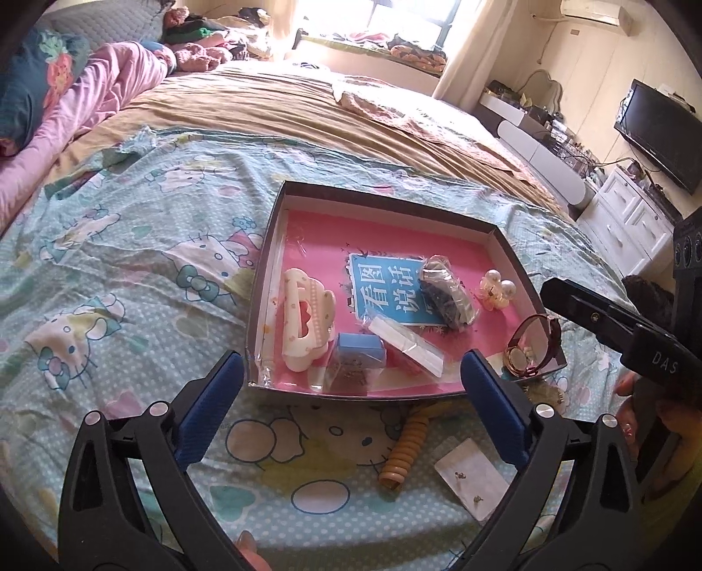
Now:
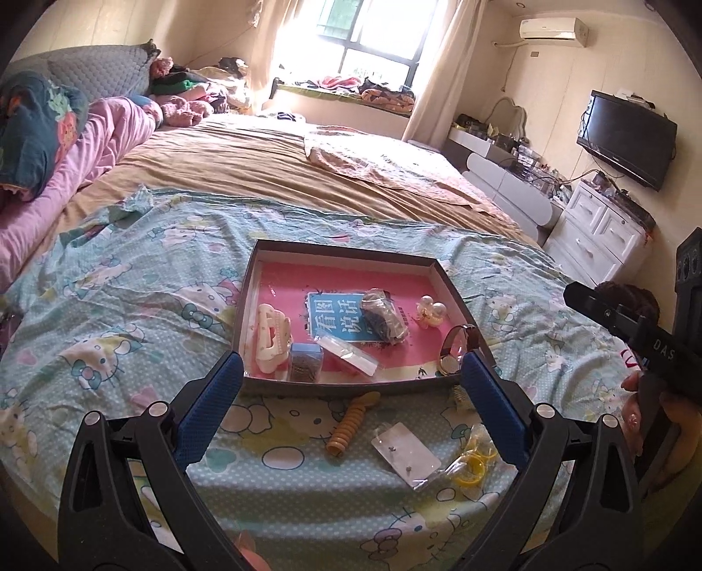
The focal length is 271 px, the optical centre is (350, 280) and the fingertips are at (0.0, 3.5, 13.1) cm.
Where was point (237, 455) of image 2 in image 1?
[256, 495]
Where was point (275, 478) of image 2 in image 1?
[313, 530]
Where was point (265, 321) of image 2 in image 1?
[295, 294]
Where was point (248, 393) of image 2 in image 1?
[270, 402]
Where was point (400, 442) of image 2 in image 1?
[470, 467]
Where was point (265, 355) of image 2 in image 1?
[297, 349]
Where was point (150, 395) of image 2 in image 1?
[130, 403]
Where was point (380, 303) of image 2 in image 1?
[447, 276]
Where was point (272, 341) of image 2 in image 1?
[306, 325]
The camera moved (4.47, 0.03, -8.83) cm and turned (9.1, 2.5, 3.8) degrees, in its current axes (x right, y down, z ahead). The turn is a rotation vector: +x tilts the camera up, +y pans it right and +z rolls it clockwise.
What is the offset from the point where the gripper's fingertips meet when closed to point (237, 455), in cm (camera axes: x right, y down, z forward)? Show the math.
Match in image 1: (256, 495)
Lens distortion: too large to triangulate
Depth: about 18.2 cm
Right of the camera: about -9.8 cm
Down from the camera: about 15.0 cm
From the fingertips = (right, down, depth) - fingertips = (-9.8, 15.0, 18.2) - (0.0, 3.5, 13.1) = (-9.8, 11.5, 5.1) cm
Between the fingers? no
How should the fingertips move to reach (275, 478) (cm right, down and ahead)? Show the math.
Match in image 1: (313, 530)
Lens distortion: too large to triangulate
Depth: about 17.2 cm
Right of the camera: about -6.2 cm
Down from the camera: about 16.3 cm
From the fingertips = (right, down, depth) - fingertips = (-6.2, 16.3, 17.2) - (0.0, 3.5, 13.1) = (-6.2, 12.8, 4.1) cm
Between the fingers? no
